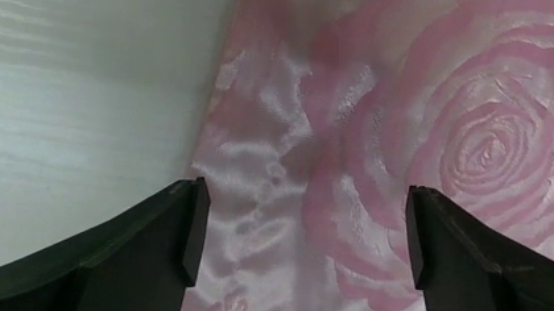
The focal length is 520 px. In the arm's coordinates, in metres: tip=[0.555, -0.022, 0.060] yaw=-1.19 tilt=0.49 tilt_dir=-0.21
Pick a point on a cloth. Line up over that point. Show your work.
Cloth: pixel (492, 7)
Spot straight below the gripper: (275, 134)
Error right in the picture: about 0.077 m
Error up in the picture: about 0.041 m
Picture right, in the arm's axes = (cos(yaw), sin(yaw)) = (cos(-1.19), sin(-1.19)) = (0.372, -0.928)
Picture up, in the arm's axes = (-sin(yaw), cos(yaw)) = (0.928, 0.372)
Move = error right * picture right + error up * picture up = 0.077 * (0.372, -0.928) + 0.041 * (0.928, 0.372) = (0.067, -0.056) m
Goal = tip + move = (0.555, -0.022) + (0.067, -0.056) = (0.622, -0.078) m
Distance to move = sqrt(0.067^2 + (-0.056)^2) = 0.087 m
Lined up before the move (within 0.02 m)? 0.087 >= 0.02, so no
